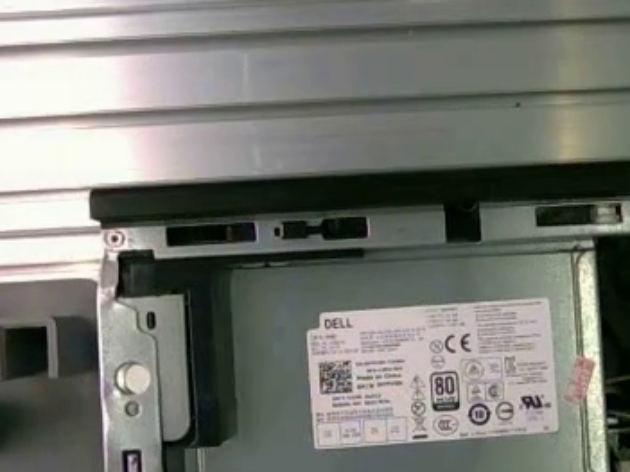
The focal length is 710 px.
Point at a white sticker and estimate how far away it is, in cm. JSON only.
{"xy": [429, 372], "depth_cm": 22.3}
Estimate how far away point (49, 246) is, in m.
0.379
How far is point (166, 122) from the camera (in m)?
0.382
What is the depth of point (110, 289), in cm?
20.9
